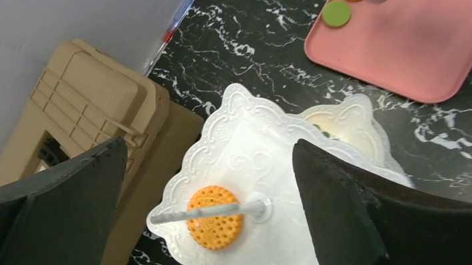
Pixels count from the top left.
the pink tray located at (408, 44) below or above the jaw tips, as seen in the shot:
above
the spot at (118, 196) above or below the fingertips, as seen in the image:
below
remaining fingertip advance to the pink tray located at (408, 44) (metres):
0.259
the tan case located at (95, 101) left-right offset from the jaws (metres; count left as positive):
+0.157
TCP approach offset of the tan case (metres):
0.173
